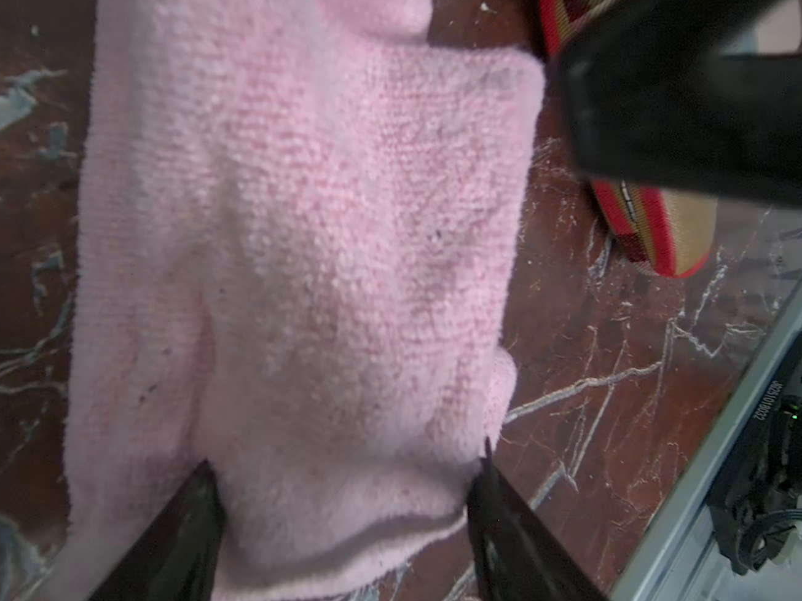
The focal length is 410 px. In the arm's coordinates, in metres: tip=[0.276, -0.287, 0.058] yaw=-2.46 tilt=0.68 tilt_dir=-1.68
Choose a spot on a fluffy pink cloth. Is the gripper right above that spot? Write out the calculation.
Fluffy pink cloth: at (305, 168)
Going straight down, the gripper lands at: (344, 474)
Offset right in the picture ≈ -0.016 m
Offset up in the picture ≈ 0.062 m
Picture right, in the arm's axes = (cos(yaw), sin(yaw)) = (cos(-2.46), sin(-2.46)) = (-0.777, -0.630)
Picture up, in the arm's axes = (-sin(yaw), cos(yaw)) = (0.630, -0.777)
Move = offset right × picture right + offset up × picture up = -0.016 × (-0.777, -0.630) + 0.062 × (0.630, -0.777) = (0.051, -0.038) m
Target = tip + move = (0.276, -0.287) + (0.051, -0.038) = (0.327, -0.325) m
Length of the move = √(0.051² + (-0.038)²) = 0.064 m
Lined up (within 0.02 m)? 0.064 ≥ 0.02, so no
